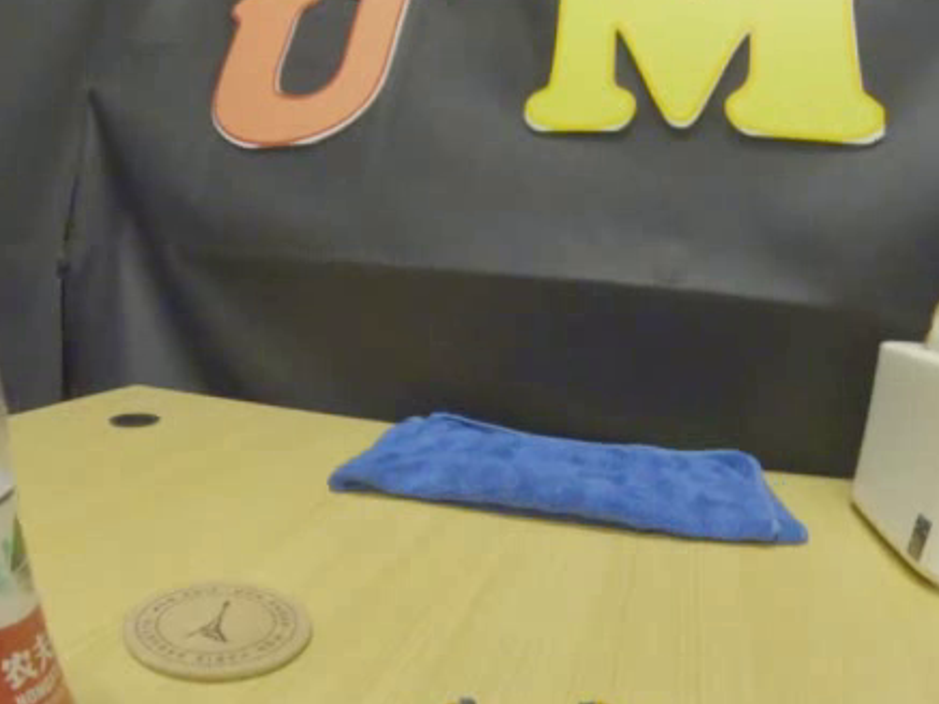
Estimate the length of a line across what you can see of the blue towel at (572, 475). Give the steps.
True size ≈ 34.3 cm
Edge pixels: (367, 450), (779, 502)
Size in pixels = √((779 - 367)² + (502 - 450)²) = 415 px
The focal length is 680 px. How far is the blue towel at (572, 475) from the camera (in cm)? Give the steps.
Distance from the camera = focal length × true size / size in pixels = 680 × 34.3 / 415 = 56.2 cm
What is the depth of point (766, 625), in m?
0.34
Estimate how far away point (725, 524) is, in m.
0.47
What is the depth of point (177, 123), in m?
0.79
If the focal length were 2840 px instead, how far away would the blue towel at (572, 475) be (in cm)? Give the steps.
Distance from the camera = focal length × true size / size in pixels = 2840 × 34.3 / 415 = 234.7 cm
